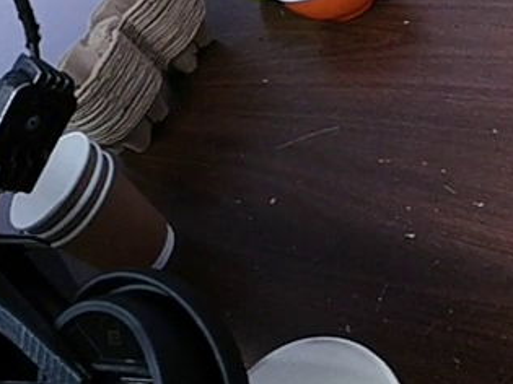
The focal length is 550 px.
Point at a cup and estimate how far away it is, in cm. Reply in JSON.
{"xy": [85, 209], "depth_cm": 37.7}
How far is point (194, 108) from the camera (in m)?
0.55
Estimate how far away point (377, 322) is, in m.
0.32
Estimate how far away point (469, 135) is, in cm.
34.5
